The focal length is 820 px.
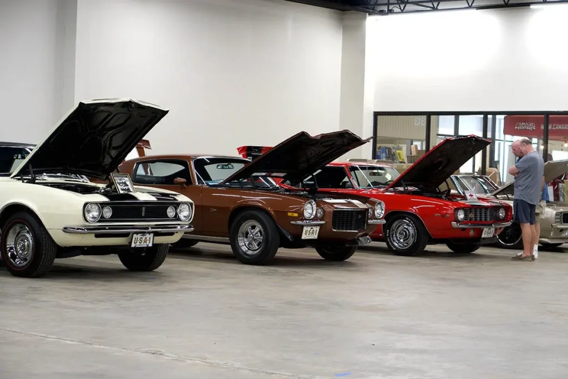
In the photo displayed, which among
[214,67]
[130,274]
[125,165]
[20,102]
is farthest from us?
[214,67]

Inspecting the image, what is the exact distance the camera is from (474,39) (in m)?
20.7

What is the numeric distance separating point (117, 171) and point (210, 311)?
13.6 ft

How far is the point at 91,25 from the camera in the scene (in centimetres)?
1669

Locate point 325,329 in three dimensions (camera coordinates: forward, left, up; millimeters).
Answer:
(6020, -304, -1030)

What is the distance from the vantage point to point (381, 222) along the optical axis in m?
10.7

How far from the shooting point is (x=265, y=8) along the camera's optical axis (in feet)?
65.4

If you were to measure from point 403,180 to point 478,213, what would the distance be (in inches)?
49.7

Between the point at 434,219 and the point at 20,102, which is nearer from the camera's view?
the point at 434,219

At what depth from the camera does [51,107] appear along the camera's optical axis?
16.6m

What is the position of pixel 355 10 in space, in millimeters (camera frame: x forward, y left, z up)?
(21438, -1885, 4700)

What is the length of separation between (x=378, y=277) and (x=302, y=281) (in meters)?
1.06

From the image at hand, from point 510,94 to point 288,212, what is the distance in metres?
12.1

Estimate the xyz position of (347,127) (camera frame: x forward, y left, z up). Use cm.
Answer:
(2194, -171, 167)

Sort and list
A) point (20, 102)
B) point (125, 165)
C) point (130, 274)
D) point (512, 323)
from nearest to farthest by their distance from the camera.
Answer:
point (512, 323)
point (130, 274)
point (125, 165)
point (20, 102)

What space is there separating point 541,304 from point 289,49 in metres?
13.8

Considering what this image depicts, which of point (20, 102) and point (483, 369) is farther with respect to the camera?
point (20, 102)

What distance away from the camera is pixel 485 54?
20.5 metres

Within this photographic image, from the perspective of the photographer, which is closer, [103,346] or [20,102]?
[103,346]

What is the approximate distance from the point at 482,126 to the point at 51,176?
1420 centimetres

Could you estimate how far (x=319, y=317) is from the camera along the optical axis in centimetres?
652

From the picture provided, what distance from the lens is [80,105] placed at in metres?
7.84

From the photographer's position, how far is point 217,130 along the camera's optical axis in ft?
62.5
